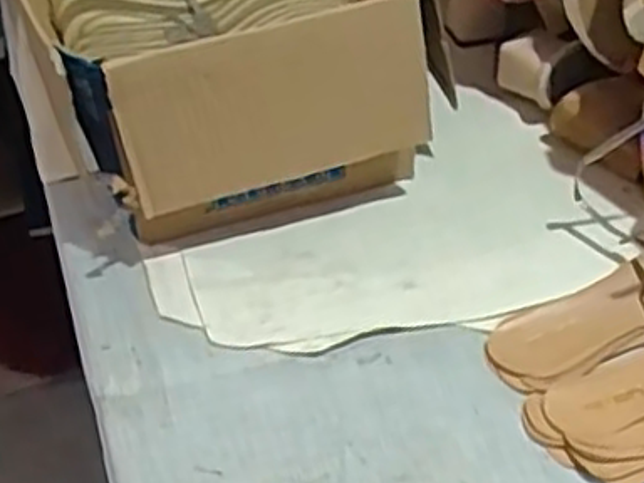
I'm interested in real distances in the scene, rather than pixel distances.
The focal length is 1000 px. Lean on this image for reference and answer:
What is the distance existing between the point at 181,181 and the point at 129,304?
0.101 m

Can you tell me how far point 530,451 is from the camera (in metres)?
0.659

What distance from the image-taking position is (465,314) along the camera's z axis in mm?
743

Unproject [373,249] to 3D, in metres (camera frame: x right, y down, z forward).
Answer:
(0.040, 0.007, 0.795)

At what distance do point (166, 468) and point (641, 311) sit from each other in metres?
0.358

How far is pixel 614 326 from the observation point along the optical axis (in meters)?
0.723

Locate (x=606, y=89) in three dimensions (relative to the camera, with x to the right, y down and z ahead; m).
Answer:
(0.235, -0.124, 0.839)

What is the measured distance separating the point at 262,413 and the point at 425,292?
160 mm

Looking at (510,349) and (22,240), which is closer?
(510,349)

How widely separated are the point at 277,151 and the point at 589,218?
254mm

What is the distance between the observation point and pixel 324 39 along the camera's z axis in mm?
714

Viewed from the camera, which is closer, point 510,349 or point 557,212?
point 510,349

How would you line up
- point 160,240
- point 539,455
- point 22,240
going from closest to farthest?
point 539,455
point 160,240
point 22,240

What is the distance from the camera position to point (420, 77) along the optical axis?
0.750m

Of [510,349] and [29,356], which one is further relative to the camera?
[29,356]

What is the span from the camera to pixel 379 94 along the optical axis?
0.751 meters

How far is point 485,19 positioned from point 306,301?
36.6 centimetres

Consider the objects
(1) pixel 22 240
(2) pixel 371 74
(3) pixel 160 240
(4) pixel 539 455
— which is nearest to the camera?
(4) pixel 539 455

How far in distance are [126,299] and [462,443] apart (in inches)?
10.83

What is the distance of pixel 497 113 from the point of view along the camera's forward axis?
0.889m

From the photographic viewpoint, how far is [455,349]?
725 millimetres

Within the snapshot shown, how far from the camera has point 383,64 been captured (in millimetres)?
739

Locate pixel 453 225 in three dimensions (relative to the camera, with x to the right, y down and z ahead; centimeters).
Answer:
(10.6, -1.2, 81.3)
